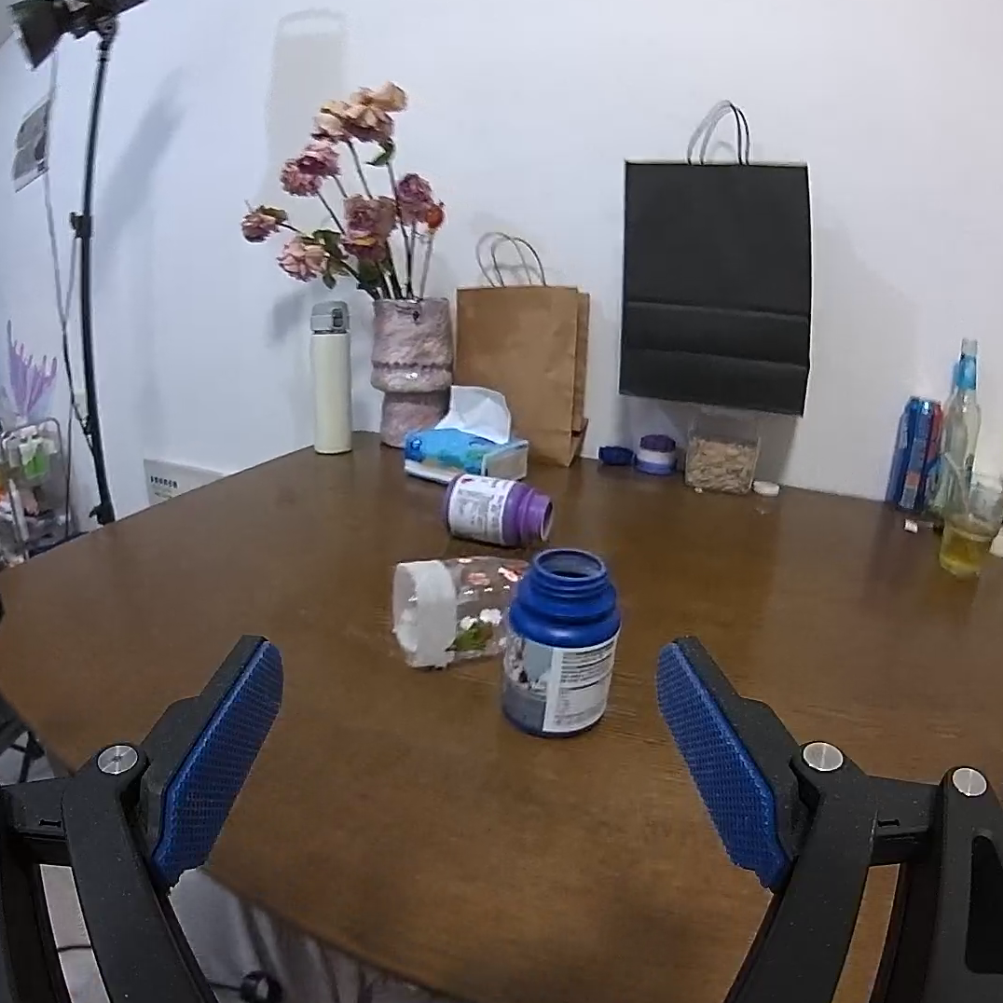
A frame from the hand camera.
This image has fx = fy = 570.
the blue bottle located at (x=563, y=645) real width - 0.06 m
the blue bottle located at (x=563, y=645) → the purple bottle located at (x=500, y=506) length - 0.26 m
the purple bottle located at (x=500, y=506) or the tissue box located at (x=466, y=447) in front - The purple bottle
